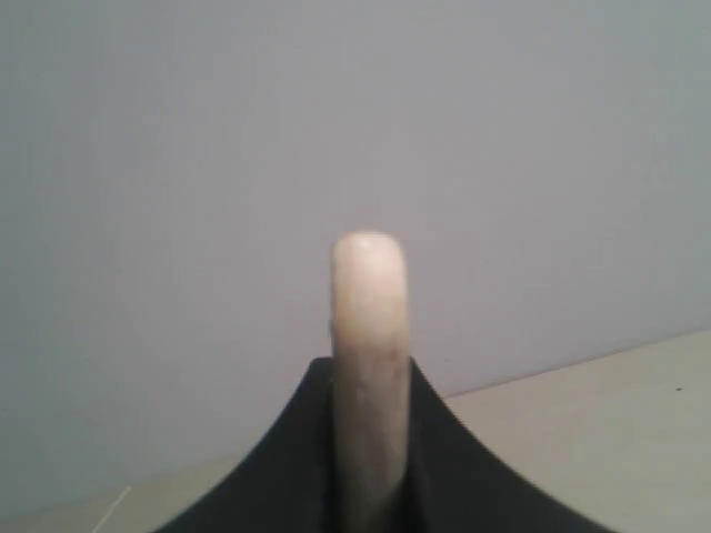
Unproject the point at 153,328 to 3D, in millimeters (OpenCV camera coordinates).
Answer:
(-245, 102, 676)

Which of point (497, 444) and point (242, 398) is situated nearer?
point (497, 444)

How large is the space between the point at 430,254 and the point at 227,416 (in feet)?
1.240

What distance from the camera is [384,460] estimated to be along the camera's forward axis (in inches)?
3.16

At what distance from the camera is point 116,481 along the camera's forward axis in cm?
87.8

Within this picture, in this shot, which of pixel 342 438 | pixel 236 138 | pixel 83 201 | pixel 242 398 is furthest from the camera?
pixel 242 398

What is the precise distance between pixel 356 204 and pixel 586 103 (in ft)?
0.676

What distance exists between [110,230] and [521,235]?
0.444m

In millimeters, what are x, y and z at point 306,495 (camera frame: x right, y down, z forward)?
(-6, 31, 69)

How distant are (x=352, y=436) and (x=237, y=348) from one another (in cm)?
58.8

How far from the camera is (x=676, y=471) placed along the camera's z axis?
36.2cm

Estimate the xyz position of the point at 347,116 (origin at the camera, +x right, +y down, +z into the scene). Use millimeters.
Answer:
(-5, -110, 464)

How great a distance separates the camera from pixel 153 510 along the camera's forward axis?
74.4cm

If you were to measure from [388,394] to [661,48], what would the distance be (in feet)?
1.261

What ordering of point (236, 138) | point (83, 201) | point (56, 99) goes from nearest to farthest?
point (236, 138) → point (56, 99) → point (83, 201)

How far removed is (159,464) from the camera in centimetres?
81.4

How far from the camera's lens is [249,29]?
0.452 metres

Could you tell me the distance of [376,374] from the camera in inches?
3.07

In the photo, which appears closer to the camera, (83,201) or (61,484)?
(83,201)

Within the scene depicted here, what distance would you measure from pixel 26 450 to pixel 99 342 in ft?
1.205

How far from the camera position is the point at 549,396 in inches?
19.28

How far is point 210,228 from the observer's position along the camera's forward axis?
0.573 metres
